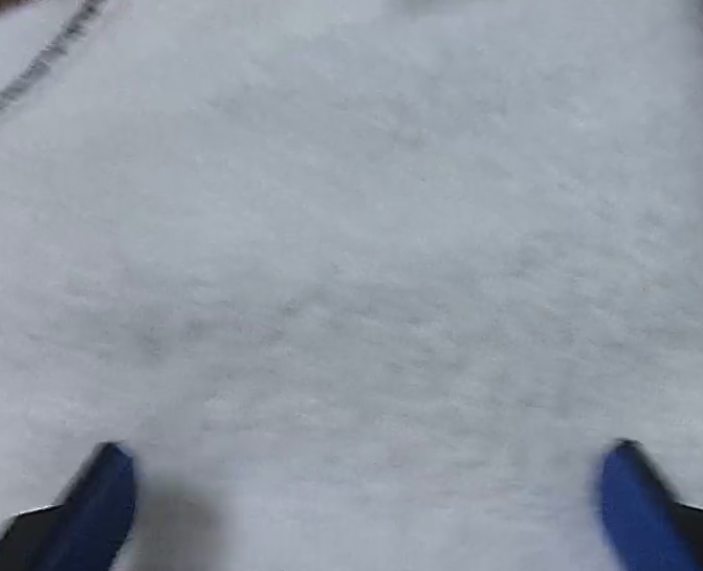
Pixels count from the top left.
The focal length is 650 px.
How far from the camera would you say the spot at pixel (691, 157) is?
5 in from the camera.
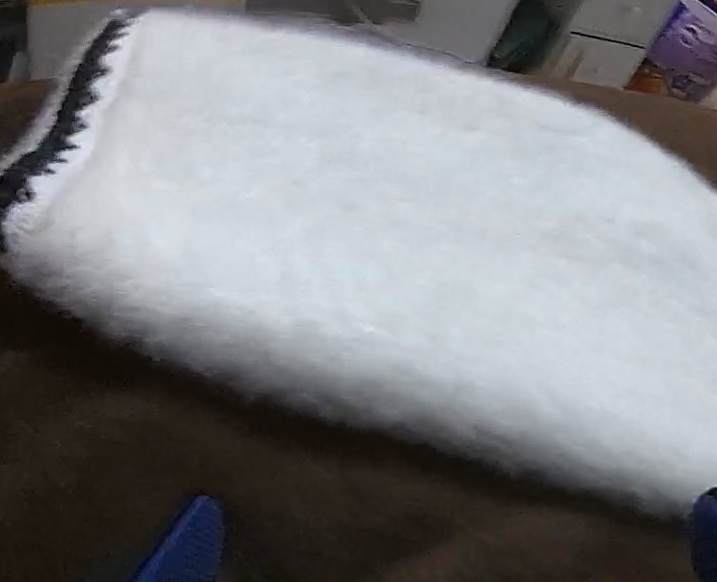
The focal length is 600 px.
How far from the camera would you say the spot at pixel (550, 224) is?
6 in from the camera.
